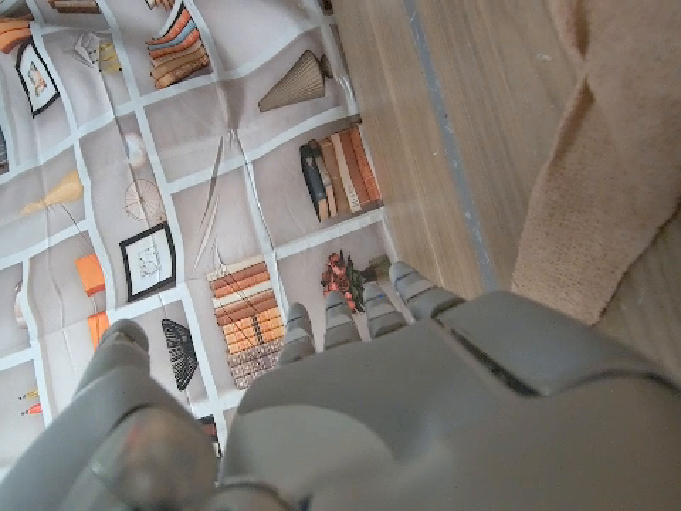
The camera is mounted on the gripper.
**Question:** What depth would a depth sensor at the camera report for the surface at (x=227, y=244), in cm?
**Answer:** 51 cm

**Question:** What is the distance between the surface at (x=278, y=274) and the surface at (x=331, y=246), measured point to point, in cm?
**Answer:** 10 cm

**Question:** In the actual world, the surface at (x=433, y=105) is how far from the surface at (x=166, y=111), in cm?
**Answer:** 47 cm

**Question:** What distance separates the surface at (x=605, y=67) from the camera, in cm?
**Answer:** 12 cm

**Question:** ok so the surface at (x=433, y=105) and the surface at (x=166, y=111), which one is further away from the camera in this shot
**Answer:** the surface at (x=166, y=111)

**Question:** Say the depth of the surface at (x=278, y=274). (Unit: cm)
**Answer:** 51 cm

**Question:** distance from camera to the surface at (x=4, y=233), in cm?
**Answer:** 51 cm

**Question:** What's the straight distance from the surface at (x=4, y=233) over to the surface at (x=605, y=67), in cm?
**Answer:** 82 cm

